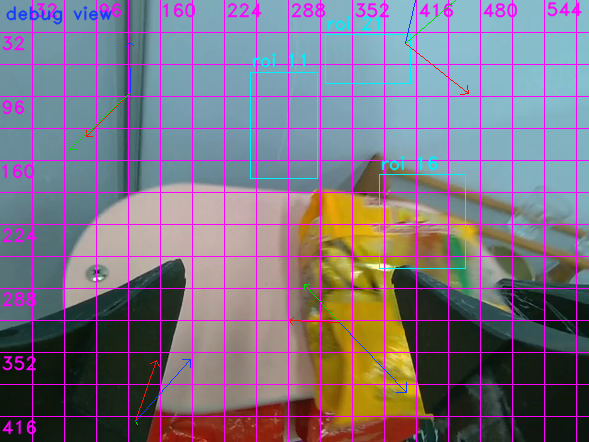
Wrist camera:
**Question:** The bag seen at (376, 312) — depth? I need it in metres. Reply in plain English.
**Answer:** It's roughly 0.225 m from the lens.

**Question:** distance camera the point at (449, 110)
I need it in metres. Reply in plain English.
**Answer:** I'd estimate 0.529 m.

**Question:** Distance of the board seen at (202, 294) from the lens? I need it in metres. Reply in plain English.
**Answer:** Around 0.253 m.

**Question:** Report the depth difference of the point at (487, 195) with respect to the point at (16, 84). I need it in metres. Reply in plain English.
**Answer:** About 0.353 m further away.

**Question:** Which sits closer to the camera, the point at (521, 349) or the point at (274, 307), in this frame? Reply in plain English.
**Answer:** The nearer one is the point at (521, 349).

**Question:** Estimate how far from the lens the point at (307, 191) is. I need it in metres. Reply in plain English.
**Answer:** 0.651 m, roughly.

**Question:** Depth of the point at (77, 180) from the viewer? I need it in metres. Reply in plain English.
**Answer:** I'd estimate 0.448 m.

